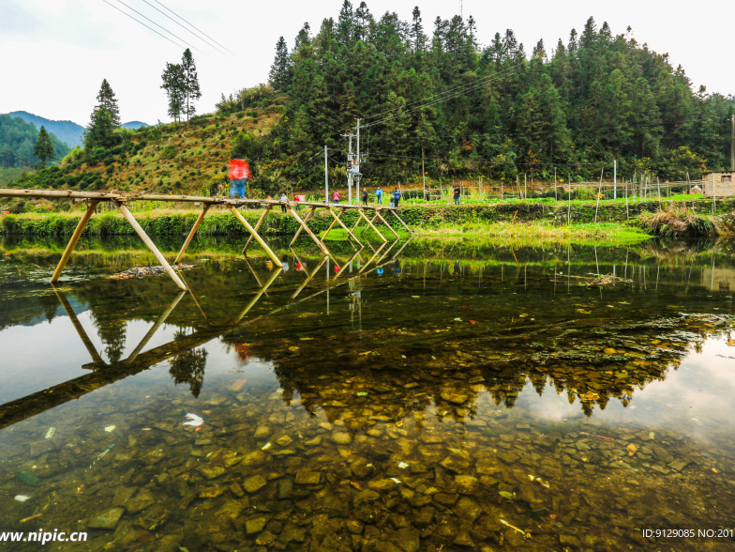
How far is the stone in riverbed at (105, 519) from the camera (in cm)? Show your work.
Endpoints: (87, 525), (123, 508)
True span ≈ 23.0 cm
Span in pixels = sqrt((123 - 87)^2 + (525 - 508)^2) = 40 px
Focal length ≈ 390 px
Distance from the camera = focal length * true span / span in pixels = 390 * 23.0 / 40 = 224.2 cm
